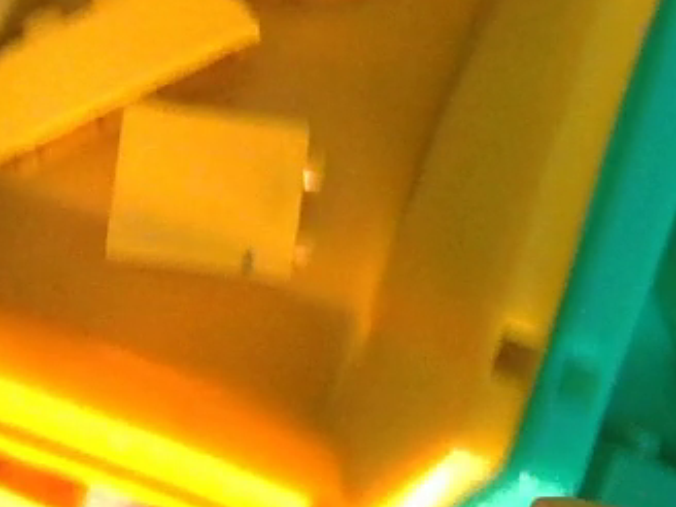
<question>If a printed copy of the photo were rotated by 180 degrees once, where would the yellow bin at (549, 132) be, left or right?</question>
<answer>Left</answer>
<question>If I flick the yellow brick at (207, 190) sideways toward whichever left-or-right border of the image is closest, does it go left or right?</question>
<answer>Left</answer>
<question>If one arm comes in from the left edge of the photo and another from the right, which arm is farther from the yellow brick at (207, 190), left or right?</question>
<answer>Right</answer>
